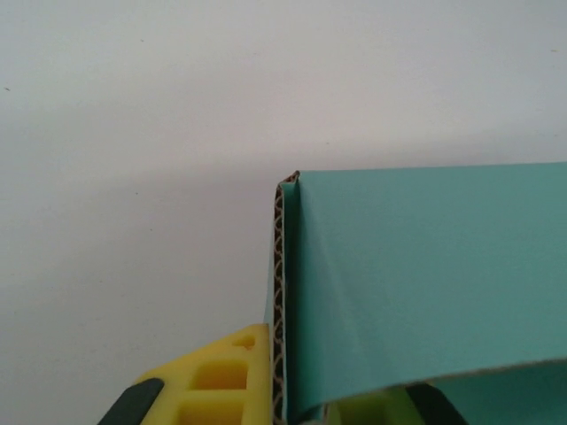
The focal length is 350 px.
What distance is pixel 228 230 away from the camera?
0.532 feet

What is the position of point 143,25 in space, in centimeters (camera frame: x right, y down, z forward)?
(-8.9, -12.2, 22.3)

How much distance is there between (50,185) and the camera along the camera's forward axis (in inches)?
6.29

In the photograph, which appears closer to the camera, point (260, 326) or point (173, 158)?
point (260, 326)

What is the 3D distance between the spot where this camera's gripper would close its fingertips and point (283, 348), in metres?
0.015

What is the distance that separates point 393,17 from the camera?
272 mm

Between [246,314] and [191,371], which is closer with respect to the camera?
[191,371]

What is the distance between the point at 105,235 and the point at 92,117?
7.0cm

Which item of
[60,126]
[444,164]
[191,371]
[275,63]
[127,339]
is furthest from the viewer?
[275,63]

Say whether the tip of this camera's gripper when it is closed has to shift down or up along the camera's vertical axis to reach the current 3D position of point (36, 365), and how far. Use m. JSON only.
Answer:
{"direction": "down", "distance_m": 0.021}

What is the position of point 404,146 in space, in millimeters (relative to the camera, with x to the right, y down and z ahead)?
(74, -39, 206)

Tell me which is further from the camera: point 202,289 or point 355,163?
point 355,163

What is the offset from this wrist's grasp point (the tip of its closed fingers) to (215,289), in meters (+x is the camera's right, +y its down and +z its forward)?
(-0.030, -0.002, 0.055)

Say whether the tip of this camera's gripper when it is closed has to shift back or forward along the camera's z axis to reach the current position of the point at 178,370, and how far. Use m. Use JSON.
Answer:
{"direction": "back", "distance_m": 0.026}

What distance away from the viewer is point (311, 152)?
19.2cm

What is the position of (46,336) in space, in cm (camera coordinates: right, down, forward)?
(-8.8, 4.7, 13.0)

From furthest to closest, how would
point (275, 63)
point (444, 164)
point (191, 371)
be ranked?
point (275, 63), point (444, 164), point (191, 371)

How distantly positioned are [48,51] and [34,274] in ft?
0.450

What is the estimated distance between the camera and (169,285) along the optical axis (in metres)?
0.146

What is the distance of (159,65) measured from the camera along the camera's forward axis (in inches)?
8.16

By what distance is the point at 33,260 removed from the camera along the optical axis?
0.467 ft

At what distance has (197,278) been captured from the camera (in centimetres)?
14.9

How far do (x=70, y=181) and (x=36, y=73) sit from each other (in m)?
0.078

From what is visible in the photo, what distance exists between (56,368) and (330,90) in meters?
0.199

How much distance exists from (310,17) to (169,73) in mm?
118

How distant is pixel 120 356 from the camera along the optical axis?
13.0 cm

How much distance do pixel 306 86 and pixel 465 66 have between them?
0.424 feet
